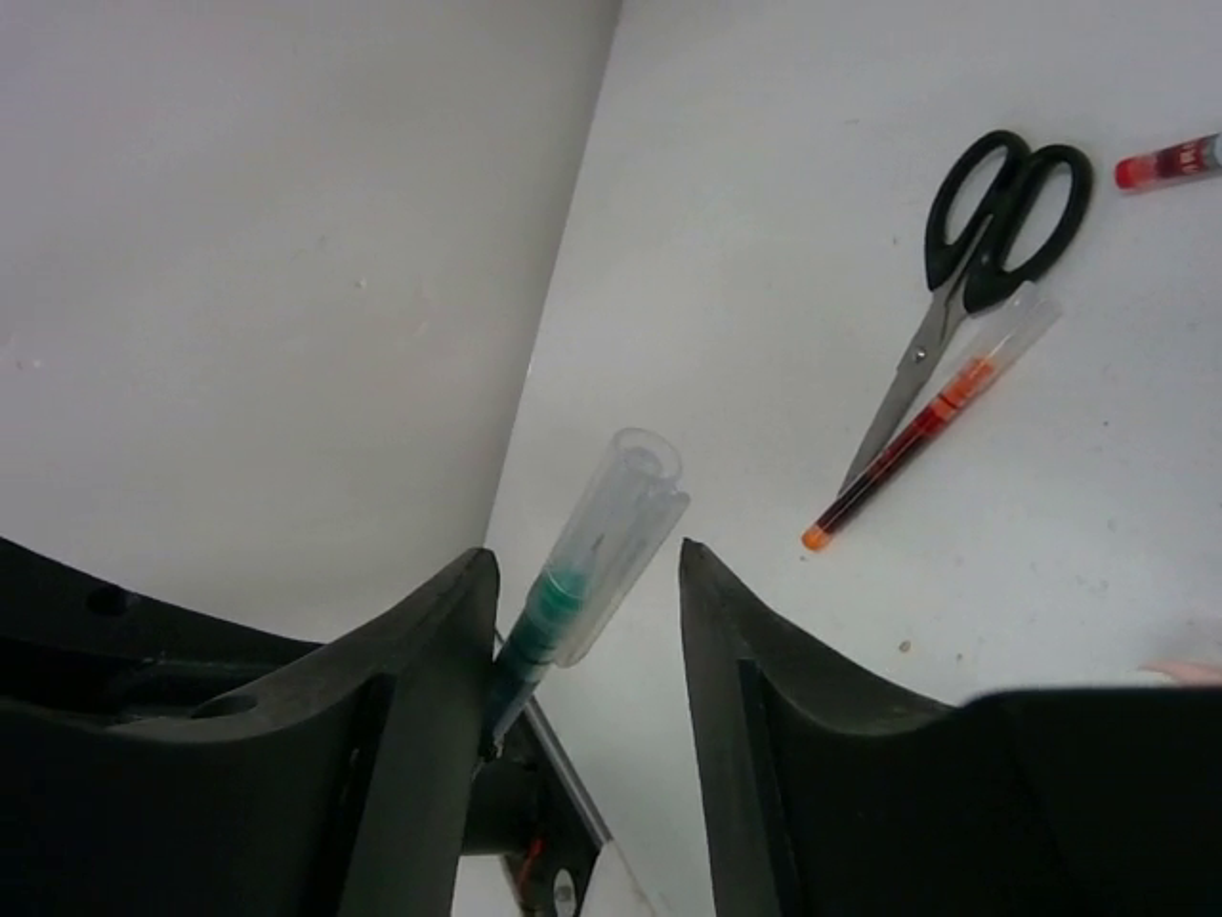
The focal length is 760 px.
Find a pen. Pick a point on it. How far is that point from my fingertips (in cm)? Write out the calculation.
Where the fingertips would meet: at (588, 561), depth ≈ 14.9 cm
Pen: at (1028, 316), depth ≈ 25.9 cm
Ahead = object depth - fingertip depth = 25.9 - 14.9 = 11.0 cm
Right of the fingertips ≈ 14.8 cm
Down from the fingertips ≈ -7.0 cm
Total distance = √(ahead² + right² + down²) = √(11.0² + 14.8² + (-7.0)²) = 19.7 cm
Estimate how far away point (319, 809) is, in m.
0.058
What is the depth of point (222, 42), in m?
0.620
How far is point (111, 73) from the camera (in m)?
0.600
